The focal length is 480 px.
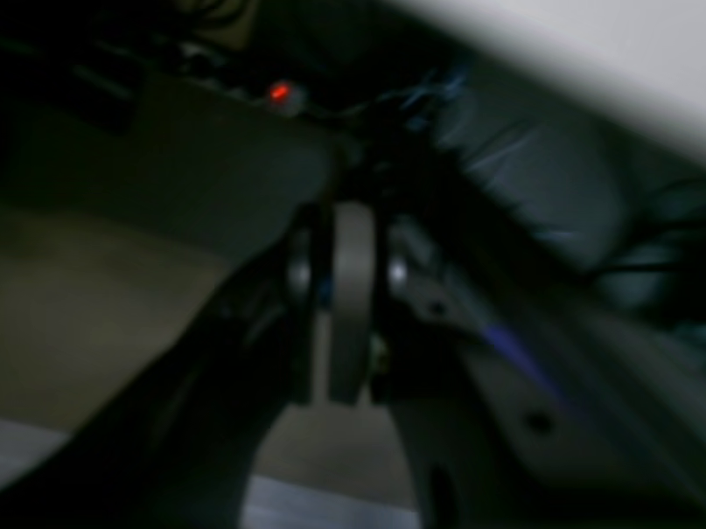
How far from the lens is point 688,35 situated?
0.124 metres

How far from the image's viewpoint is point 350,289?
96 mm

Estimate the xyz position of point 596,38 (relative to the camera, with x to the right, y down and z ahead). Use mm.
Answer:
(60, -56, 121)

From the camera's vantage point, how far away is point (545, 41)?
0.393 feet

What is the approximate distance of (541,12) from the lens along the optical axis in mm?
117

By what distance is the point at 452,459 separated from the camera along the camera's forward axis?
7.5cm

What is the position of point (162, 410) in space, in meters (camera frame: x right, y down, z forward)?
(-0.025, 0.019, 0.061)

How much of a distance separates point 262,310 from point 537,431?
50mm

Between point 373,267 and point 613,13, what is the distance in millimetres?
88

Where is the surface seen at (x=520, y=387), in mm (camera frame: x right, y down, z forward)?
(25, 18, 72)

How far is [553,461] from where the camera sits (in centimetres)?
5.9

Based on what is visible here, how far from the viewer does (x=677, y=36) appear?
0.123 metres

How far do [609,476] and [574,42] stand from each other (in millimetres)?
105

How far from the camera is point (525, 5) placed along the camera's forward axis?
0.116 meters

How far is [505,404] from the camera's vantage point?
0.220ft

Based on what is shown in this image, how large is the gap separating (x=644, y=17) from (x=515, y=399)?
107 millimetres
